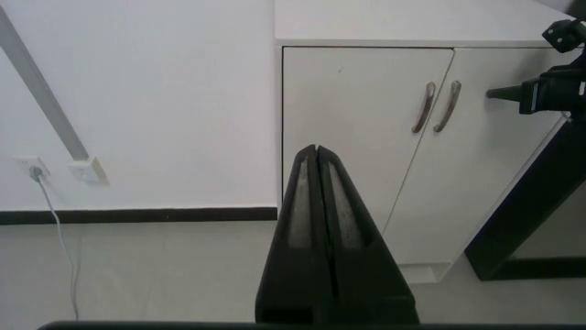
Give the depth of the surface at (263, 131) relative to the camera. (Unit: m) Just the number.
0.786
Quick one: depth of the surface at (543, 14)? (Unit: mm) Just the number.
490
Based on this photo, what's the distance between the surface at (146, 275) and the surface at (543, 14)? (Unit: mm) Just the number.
1097
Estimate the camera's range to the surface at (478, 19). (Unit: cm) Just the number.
44.7
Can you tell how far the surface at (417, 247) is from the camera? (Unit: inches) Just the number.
29.3
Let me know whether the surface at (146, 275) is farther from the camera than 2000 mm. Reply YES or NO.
NO
